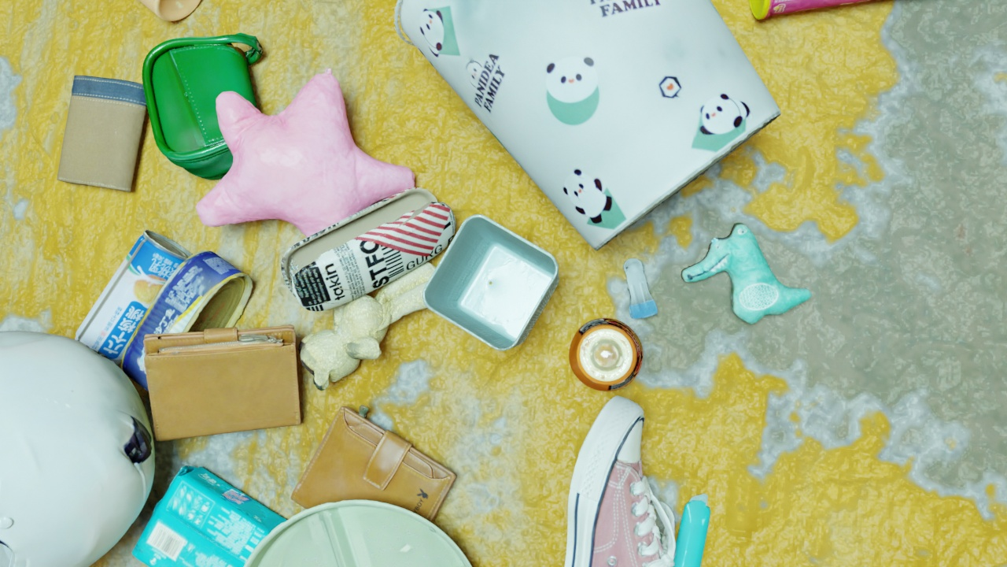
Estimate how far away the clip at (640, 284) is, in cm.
67.1
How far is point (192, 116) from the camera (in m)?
0.692
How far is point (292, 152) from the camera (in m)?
0.648
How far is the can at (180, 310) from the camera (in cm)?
70.1
